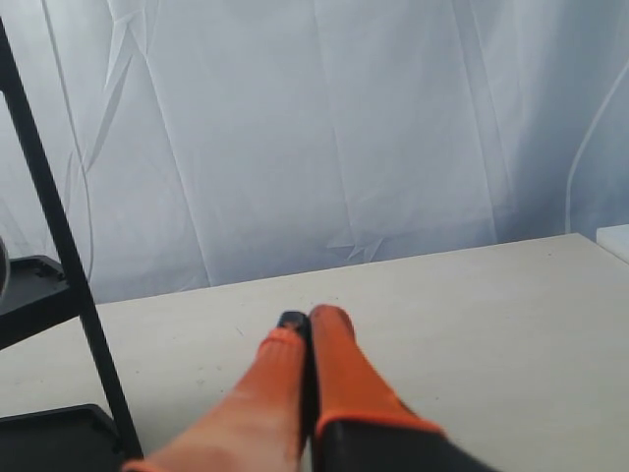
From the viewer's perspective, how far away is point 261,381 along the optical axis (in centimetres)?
8.2

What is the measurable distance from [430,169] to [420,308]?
23.2 cm

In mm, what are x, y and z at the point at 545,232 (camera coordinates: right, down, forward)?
(350, 25, 735)

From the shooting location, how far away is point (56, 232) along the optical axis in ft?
1.074

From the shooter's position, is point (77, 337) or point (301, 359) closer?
point (301, 359)

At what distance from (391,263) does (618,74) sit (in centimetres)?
39.4

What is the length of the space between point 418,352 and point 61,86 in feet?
1.996

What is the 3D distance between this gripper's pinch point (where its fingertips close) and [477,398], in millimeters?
357

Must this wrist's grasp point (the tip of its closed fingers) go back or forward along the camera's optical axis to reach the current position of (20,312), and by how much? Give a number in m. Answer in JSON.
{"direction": "forward", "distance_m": 0.196}

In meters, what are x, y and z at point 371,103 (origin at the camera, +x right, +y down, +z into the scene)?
(0.083, -0.159, 0.686)

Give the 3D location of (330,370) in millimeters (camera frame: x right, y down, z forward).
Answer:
(3, 27, 86)

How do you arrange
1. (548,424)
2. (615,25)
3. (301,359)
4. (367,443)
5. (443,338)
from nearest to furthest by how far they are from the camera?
(367,443) < (301,359) < (548,424) < (443,338) < (615,25)

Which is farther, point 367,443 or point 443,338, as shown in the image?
point 443,338

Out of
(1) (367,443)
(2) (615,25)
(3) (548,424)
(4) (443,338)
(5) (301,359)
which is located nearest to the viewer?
(1) (367,443)

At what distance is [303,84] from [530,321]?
0.418 m

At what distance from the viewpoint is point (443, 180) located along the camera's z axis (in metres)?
0.718

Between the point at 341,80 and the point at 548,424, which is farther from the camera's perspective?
the point at 341,80

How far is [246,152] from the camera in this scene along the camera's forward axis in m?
0.719

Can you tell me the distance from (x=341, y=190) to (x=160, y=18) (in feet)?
1.137

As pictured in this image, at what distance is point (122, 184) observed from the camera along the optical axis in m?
0.747

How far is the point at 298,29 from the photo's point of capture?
0.659 metres

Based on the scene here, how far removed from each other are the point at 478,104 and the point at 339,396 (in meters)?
0.667

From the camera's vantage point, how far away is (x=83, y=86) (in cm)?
70.2

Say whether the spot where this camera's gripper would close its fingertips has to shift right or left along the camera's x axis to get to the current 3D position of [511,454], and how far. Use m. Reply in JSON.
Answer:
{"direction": "right", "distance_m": 0.148}

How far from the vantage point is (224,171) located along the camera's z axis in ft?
2.399

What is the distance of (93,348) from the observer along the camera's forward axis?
0.354 metres

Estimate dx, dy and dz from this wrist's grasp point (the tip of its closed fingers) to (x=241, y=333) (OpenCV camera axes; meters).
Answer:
(-0.087, 0.111, 0.468)
